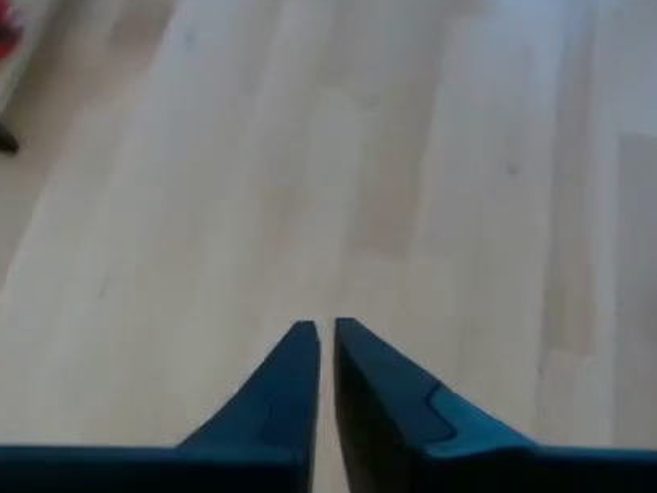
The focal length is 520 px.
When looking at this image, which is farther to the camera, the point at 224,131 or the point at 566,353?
the point at 224,131

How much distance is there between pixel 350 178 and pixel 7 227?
26.2cm

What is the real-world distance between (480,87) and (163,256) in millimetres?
282

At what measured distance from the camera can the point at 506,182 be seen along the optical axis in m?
0.402

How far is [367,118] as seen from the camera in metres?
0.416

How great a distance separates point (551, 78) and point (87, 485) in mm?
473

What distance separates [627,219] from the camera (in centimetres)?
39.7

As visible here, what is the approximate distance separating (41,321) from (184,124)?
184 millimetres

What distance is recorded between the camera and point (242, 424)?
6.2cm

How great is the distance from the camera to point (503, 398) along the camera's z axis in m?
0.347

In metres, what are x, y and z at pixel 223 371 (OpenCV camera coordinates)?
(-0.071, 0.083, 0.341)

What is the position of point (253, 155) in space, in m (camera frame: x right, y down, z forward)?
(-0.059, -0.070, 0.399)

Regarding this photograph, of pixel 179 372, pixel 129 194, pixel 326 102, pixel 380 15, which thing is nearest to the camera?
pixel 179 372

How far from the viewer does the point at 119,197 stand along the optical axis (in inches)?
14.99

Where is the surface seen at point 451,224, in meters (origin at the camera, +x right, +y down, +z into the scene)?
(0.087, -0.016, 0.387)

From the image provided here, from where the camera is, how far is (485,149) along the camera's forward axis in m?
0.412

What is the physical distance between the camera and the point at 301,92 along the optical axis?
42.2 cm

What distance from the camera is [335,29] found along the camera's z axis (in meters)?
0.446

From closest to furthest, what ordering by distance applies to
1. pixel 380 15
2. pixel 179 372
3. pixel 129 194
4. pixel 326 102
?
pixel 179 372, pixel 129 194, pixel 326 102, pixel 380 15

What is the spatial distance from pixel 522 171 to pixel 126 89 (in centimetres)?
31.9

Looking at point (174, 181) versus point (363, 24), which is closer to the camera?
point (174, 181)

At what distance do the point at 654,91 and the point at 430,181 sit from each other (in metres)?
0.199

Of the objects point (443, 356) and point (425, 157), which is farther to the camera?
point (425, 157)
